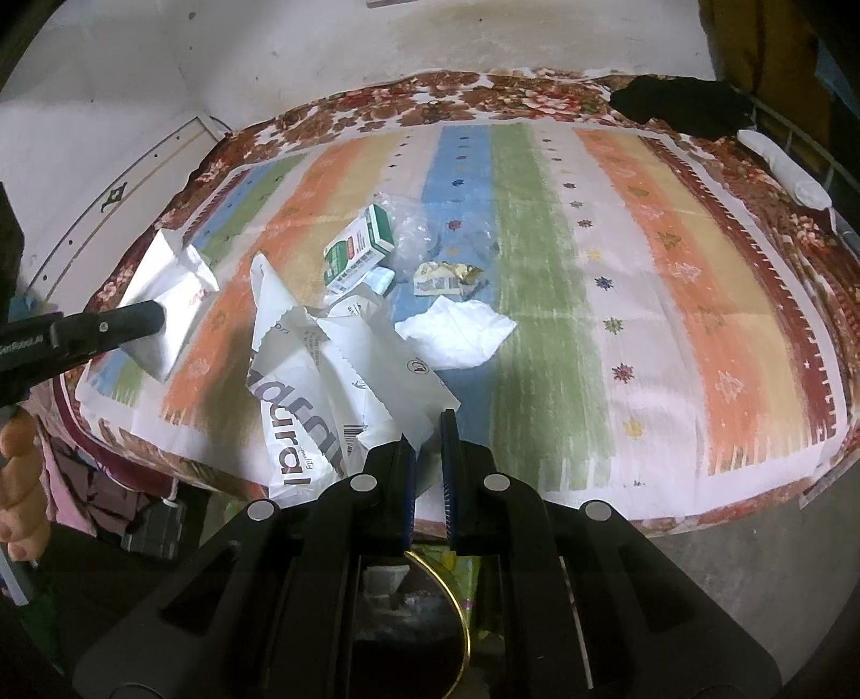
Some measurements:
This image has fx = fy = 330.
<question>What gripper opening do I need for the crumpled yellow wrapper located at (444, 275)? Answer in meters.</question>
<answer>Approximately 0.038 m.</answer>
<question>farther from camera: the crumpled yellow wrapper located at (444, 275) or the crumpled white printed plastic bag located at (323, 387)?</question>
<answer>The crumpled yellow wrapper.</answer>
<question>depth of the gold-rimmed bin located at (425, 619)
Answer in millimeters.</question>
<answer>Approximately 342 mm.</answer>
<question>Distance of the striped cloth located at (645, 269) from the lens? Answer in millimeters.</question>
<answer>Approximately 345 mm.</answer>
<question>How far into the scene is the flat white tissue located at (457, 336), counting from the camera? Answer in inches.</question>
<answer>Approximately 12.7 in.</answer>
